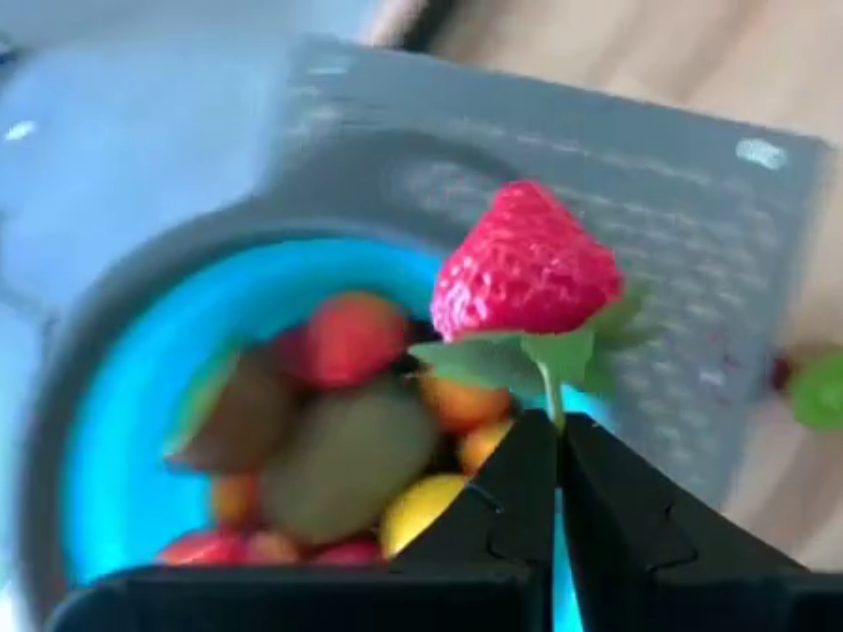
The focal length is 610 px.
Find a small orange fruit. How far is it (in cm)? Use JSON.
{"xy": [466, 406], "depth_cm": 22.0}
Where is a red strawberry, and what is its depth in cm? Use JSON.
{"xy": [528, 280], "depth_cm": 9.5}
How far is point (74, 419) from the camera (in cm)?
19.2
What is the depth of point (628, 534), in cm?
6.6
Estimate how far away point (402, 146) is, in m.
0.161
